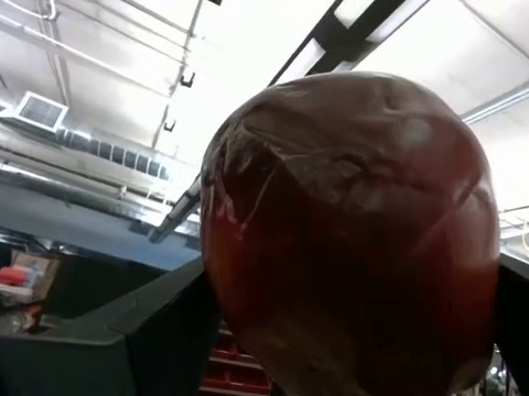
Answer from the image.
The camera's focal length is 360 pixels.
Question: Vertical offset of the red apple w.r.t. gripper axis, gripper frame.
(A) 1 inch up
(B) 1 inch down
Answer: (A)

